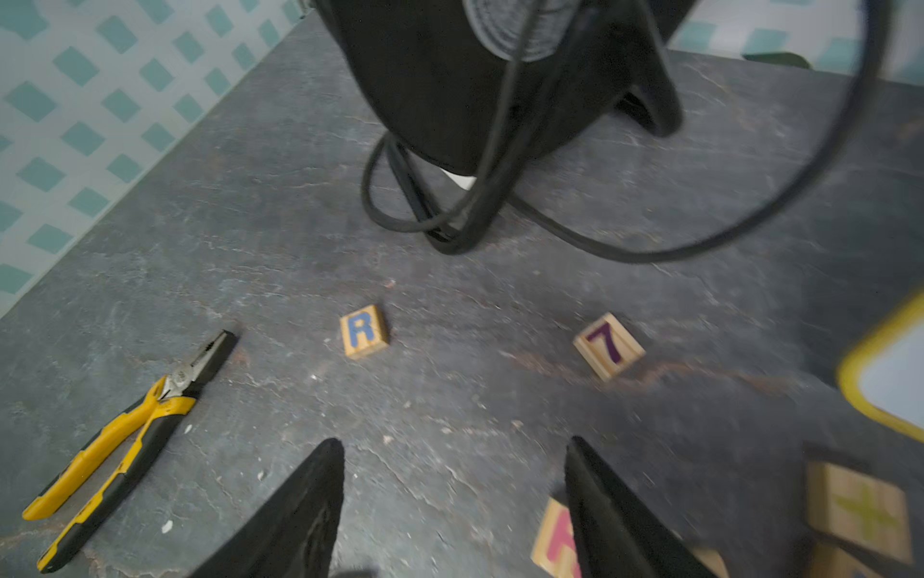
> Looking at the picture, what's the actual width of the block at 611,350?
~1.3 in
